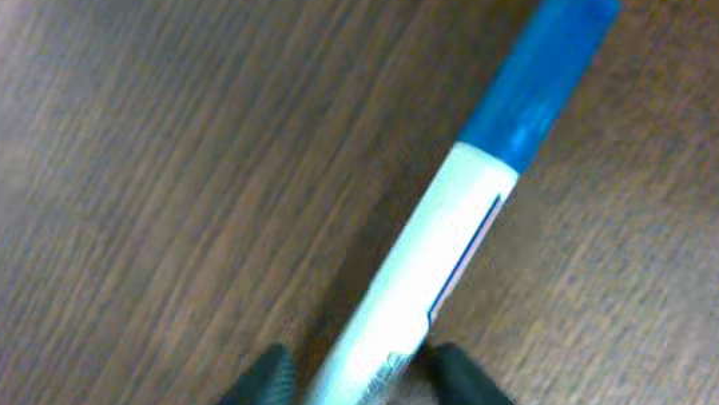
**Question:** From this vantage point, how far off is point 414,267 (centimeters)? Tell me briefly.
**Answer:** It's roughly 8.6 centimeters from the lens.

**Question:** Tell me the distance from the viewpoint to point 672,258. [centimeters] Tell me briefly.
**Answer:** I'd estimate 9.3 centimeters.

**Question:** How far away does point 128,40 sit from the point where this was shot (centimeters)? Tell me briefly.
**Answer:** It's 11.9 centimeters away.

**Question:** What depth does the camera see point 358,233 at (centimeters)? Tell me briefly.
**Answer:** Its depth is about 10.6 centimeters.

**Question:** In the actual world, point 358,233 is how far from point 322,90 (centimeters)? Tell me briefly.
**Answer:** Around 3.6 centimeters, point to point.

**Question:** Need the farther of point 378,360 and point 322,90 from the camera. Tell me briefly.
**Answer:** Point 322,90 is further away.

